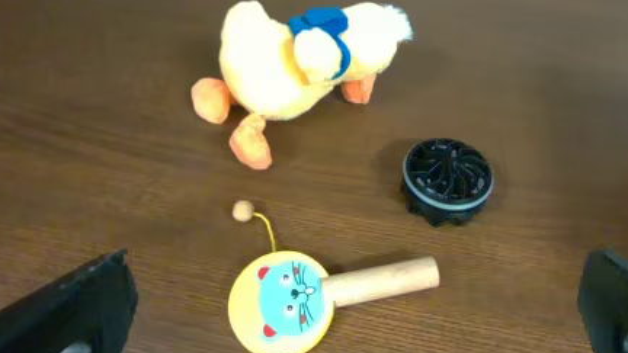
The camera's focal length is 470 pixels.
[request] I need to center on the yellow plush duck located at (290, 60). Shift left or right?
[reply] left
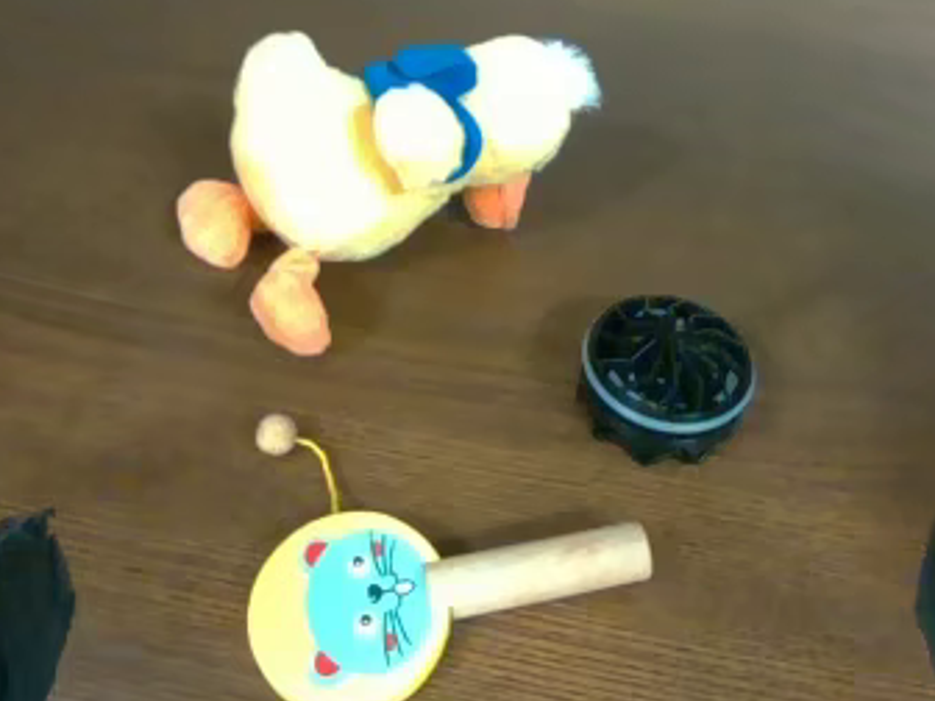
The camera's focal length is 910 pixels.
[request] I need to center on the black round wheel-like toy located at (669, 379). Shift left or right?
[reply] right
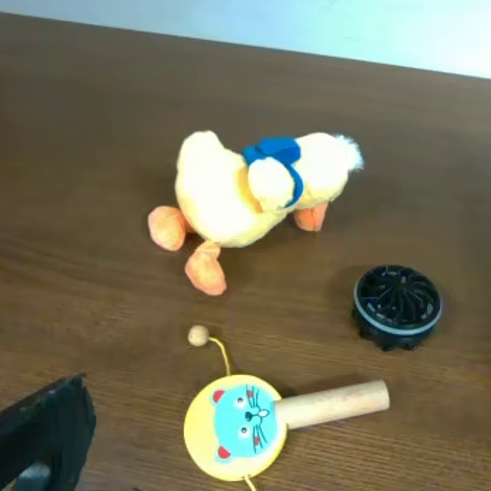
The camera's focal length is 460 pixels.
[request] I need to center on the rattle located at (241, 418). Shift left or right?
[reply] left
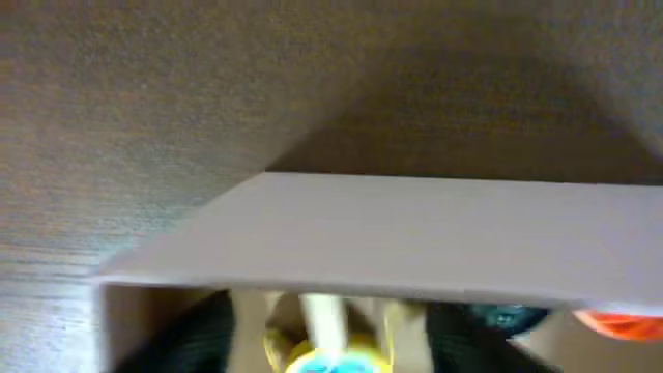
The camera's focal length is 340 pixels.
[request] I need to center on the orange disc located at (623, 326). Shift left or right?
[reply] right
